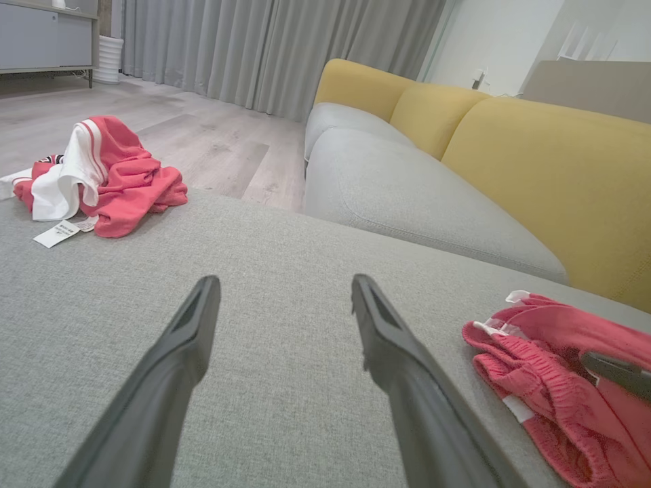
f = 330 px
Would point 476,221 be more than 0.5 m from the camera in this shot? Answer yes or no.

Yes

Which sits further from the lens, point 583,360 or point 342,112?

Point 342,112

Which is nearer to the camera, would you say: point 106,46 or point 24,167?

Point 24,167

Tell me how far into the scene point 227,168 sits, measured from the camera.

1.71 m

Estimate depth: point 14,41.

1.58 m

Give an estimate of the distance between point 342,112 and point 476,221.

1.58 m

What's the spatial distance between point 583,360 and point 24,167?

1.58 m

